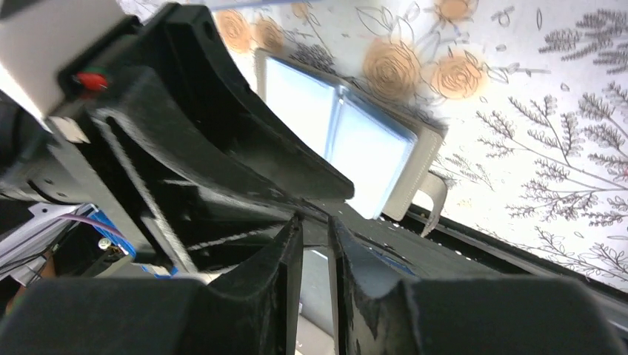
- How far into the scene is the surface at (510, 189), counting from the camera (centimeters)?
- That's 20.7 cm.
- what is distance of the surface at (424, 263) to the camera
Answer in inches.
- About 12.1 in.
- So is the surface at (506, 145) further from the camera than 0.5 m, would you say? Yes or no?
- no
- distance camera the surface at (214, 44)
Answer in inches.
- Depth: 5.5 in.
